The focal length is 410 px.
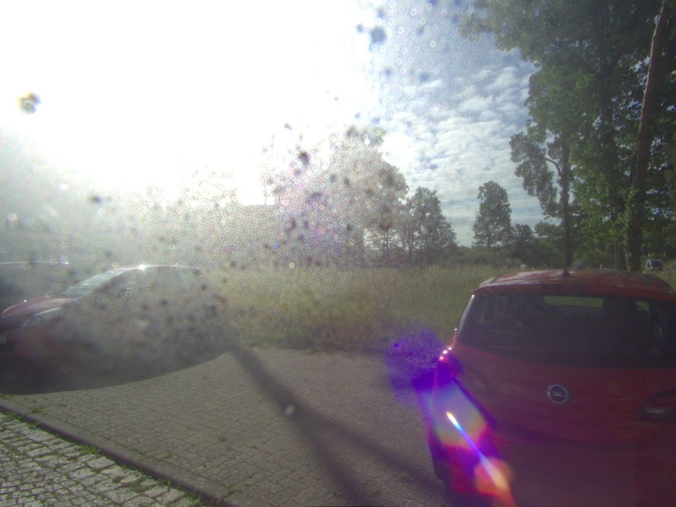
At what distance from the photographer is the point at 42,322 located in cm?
649

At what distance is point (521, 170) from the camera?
143 feet

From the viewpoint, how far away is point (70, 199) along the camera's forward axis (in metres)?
68.0

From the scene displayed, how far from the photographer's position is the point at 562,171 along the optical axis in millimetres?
41397

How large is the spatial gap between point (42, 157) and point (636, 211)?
54238mm

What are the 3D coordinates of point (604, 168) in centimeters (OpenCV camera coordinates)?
(1581, -483, 2424)

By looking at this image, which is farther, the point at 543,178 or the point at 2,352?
the point at 543,178

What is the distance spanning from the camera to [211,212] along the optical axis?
2882 inches

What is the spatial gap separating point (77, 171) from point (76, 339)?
76349 millimetres

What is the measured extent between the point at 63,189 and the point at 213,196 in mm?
26075

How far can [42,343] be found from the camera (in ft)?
20.5

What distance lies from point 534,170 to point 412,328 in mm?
42639

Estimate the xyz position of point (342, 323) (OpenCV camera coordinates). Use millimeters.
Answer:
(76, 1298, 8000)

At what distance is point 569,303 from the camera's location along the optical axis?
2.46 meters

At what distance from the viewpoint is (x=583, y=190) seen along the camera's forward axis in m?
24.7

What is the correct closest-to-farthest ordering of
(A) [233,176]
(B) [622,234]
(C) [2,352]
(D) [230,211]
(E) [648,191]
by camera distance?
(C) [2,352], (E) [648,191], (B) [622,234], (D) [230,211], (A) [233,176]

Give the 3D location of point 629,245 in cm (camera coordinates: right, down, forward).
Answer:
(1479, -41, 2064)

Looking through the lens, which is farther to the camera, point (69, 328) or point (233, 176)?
point (233, 176)

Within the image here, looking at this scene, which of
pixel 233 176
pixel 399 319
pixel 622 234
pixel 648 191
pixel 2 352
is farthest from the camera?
pixel 233 176

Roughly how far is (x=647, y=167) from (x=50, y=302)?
78.1ft

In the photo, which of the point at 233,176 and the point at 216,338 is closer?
the point at 216,338

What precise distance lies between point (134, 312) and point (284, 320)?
2.85 metres

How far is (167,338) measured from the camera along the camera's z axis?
8506mm
